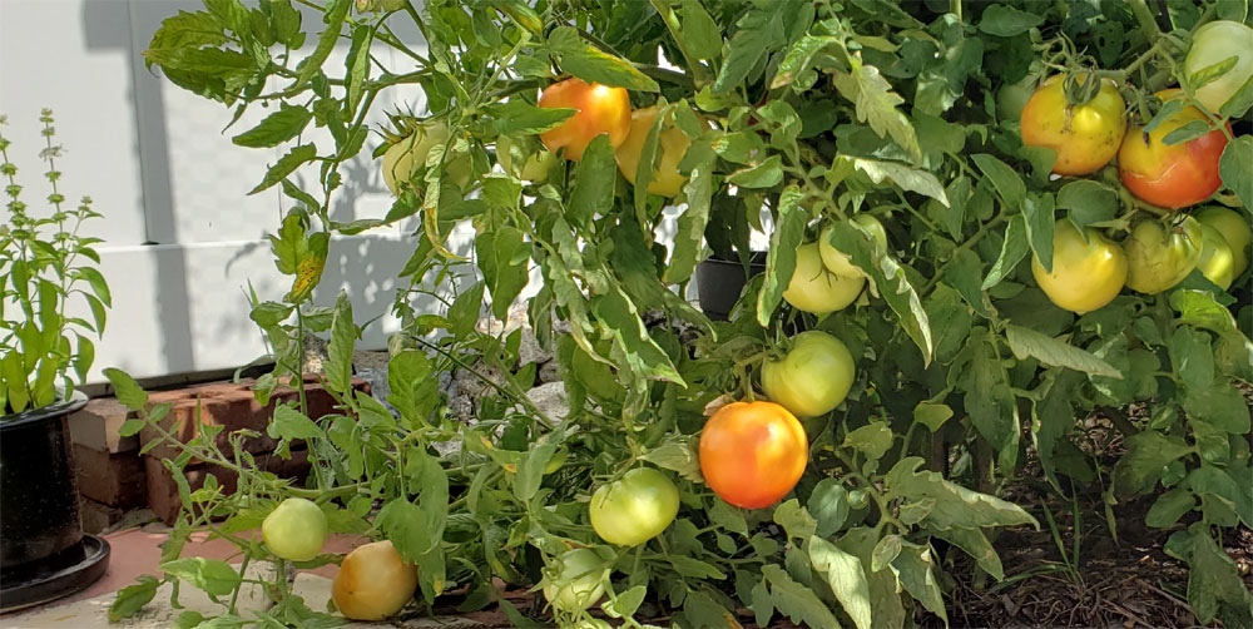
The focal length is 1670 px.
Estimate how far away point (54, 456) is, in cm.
171.9
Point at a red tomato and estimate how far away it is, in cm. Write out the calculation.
Pixel: (1172, 162)
Endpoints: (1118, 173), (1226, 147)
Apparent span = sqrt((1226 - 1118)^2 + (173 - 147)^2) = 111 px
Physical span ≈ 7.0 cm
Distance = focal length * physical span / apparent span = 1670 * 7.0 / 111 = 105.3 cm
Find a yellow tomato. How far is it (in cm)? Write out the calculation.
Pixel: (1075, 127)
Endpoints: (1023, 114), (1122, 137)
Apparent span = sqrt((1122 - 1023)^2 + (137 - 114)^2) = 102 px
Physical span ≈ 6.5 cm
Distance = focal length * physical span / apparent span = 1670 * 6.5 / 102 = 106.4 cm
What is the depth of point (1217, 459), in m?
1.15
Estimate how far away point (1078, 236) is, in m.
1.09
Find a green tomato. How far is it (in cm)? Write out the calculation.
Pixel: (810, 375)
Endpoints: (767, 396), (851, 353)
Apparent span = sqrt((851 - 767)^2 + (396 - 353)^2) = 94 px
Physical span ≈ 6.5 cm
Distance = focal length * physical span / apparent span = 1670 * 6.5 / 94 = 115.5 cm
